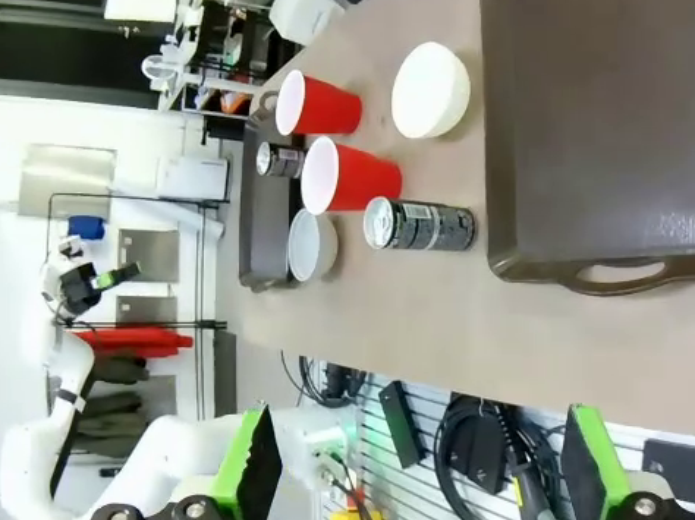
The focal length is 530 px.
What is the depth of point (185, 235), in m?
3.94
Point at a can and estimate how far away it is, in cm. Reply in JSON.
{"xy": [398, 224], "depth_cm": 51.4}
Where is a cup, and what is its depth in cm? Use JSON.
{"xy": [342, 177], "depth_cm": 62.5}
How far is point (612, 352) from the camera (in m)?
0.44
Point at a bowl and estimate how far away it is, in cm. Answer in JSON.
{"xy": [430, 97], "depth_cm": 57.8}
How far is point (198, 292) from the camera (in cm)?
402.2
